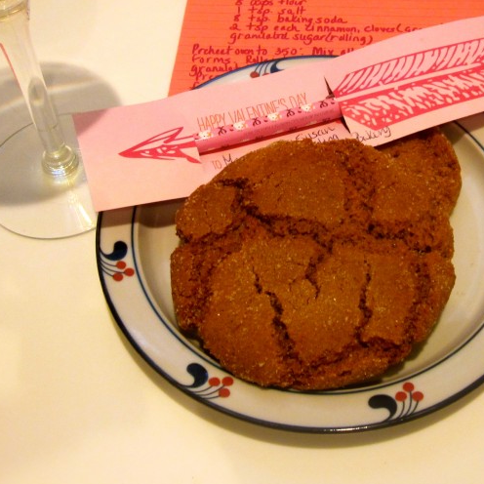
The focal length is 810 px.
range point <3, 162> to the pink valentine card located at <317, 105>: 0.125 m.
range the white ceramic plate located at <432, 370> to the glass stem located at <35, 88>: 0.168 m.
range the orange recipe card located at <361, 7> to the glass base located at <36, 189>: 0.161 m.
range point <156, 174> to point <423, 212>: 0.091 m.
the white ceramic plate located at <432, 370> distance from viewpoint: 0.231 m.
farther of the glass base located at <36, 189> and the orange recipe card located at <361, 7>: The orange recipe card.
